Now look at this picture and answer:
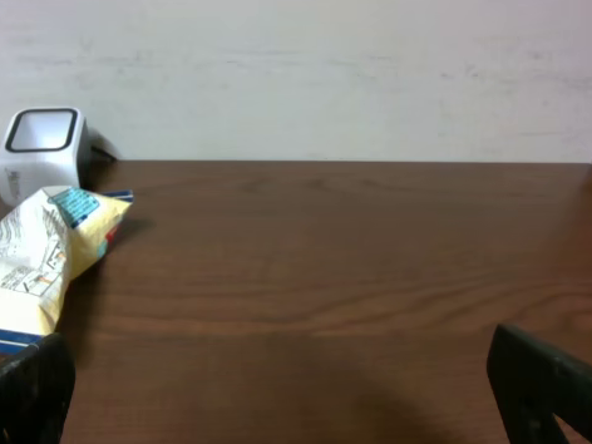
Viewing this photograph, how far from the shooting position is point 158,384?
0.27 meters

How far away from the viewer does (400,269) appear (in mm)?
401

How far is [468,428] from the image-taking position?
26.1 centimetres

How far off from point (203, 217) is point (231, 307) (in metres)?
0.15

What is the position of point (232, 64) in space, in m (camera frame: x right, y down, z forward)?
(-0.085, -0.211, 0.539)

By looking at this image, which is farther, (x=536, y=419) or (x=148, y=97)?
(x=148, y=97)

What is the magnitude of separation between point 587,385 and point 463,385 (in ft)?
0.81

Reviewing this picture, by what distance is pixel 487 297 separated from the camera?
0.37 metres

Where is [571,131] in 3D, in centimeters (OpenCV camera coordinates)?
(42.2, -14.0, 64.4)

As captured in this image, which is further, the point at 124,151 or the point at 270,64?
the point at 124,151

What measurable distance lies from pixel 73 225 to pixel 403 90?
46.1 centimetres

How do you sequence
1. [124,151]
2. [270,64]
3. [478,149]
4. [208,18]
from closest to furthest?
[208,18], [270,64], [124,151], [478,149]

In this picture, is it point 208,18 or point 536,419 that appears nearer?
point 536,419

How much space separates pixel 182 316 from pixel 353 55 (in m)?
0.41

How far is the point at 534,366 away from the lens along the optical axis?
0.267ft

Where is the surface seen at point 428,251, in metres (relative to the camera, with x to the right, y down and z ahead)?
(0.136, 0.030, 0.429)

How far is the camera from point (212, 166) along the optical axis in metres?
0.59

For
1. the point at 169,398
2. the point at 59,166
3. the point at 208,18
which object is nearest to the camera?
the point at 169,398

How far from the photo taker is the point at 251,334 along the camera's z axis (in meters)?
0.32

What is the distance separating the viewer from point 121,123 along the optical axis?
56.4 centimetres

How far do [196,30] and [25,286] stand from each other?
0.38 metres

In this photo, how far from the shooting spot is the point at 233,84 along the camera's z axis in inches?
21.75

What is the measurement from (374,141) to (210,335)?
41.3 cm
